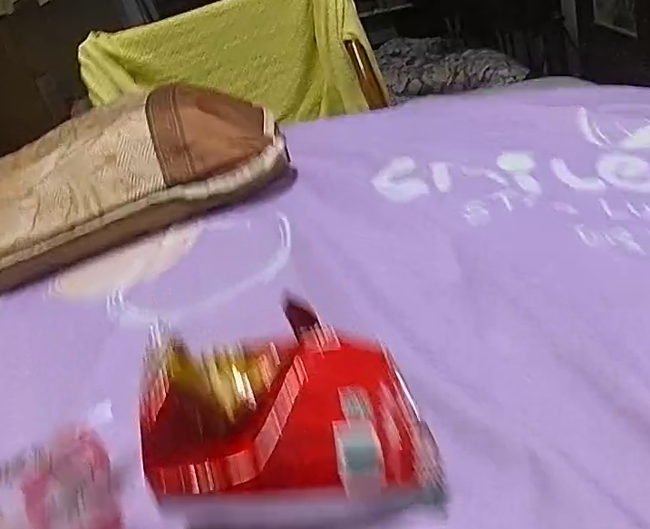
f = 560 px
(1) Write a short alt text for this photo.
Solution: A blurry red container and a long brown and beige object lie on a purple cloth, with a draped chair behind.
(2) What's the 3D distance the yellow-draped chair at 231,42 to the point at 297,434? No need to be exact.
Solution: 107 cm.
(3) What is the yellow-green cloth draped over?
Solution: The yellow-green cloth is draped over the back of a chair.
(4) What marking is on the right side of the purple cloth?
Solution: White lettering
